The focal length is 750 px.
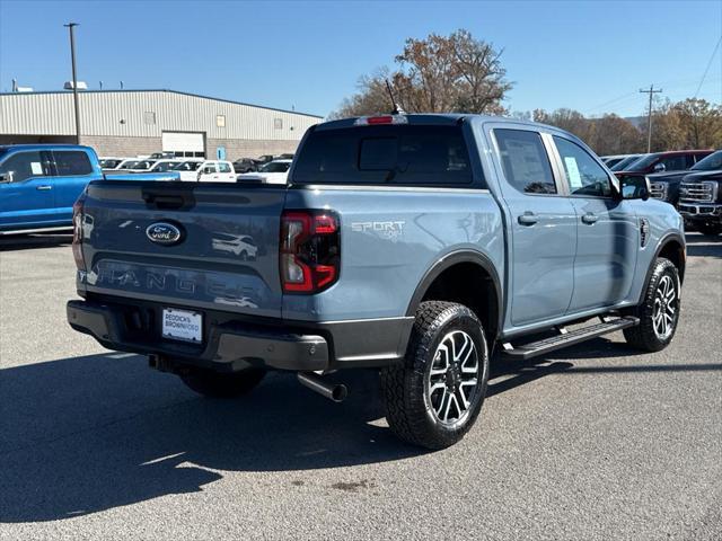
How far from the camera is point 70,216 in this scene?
15.7 metres

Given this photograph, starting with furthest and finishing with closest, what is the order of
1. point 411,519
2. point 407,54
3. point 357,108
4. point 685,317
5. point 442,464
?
point 357,108, point 407,54, point 685,317, point 442,464, point 411,519

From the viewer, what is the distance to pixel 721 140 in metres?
66.8

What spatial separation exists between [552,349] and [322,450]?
1864 millimetres

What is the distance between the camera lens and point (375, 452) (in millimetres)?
4477

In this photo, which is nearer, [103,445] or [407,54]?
[103,445]

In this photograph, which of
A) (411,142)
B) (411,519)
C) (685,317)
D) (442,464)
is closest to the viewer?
(411,519)

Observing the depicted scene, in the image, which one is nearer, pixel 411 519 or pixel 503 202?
pixel 411 519

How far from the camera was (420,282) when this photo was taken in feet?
13.7

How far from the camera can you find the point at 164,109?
200ft

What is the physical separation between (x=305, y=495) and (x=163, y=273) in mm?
1436

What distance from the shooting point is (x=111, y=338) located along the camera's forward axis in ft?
14.2

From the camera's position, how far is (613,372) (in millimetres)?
6254

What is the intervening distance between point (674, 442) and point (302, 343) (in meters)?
2.52

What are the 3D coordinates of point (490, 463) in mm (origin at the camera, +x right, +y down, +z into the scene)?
(743, 1113, 4289)

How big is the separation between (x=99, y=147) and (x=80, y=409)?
5666 cm

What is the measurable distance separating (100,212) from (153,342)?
2.76 feet

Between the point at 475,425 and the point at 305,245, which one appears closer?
the point at 305,245

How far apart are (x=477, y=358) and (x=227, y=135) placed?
63039 millimetres

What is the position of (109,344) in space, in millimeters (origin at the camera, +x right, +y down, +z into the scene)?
(-1485, 437, 4410)

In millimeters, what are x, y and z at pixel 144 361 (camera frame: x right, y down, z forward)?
(-1886, 793, 6508)

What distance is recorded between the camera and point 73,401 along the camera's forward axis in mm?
5406

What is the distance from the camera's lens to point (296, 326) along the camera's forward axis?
148 inches
